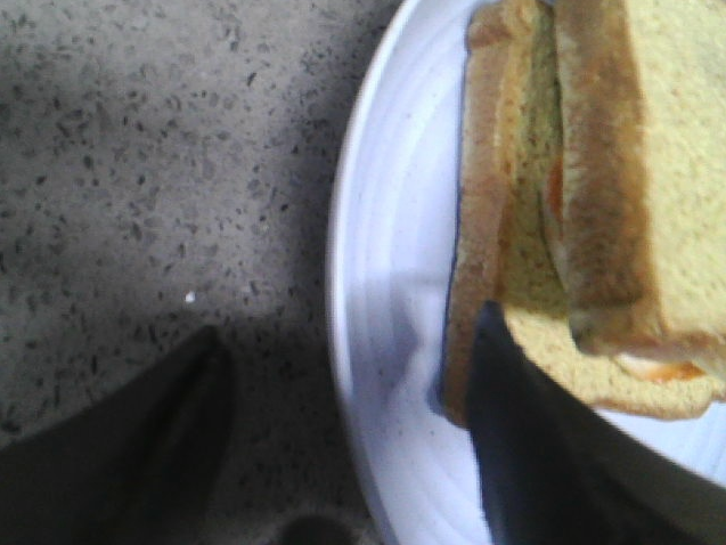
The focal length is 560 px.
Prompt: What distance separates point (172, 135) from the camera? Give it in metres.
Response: 0.128

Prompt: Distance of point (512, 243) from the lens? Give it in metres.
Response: 0.147

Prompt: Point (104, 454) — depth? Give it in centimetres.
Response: 7.2

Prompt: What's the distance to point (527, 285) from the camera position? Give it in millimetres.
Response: 150

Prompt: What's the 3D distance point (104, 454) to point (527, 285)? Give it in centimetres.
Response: 11.1

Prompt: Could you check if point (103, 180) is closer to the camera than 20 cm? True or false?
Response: true

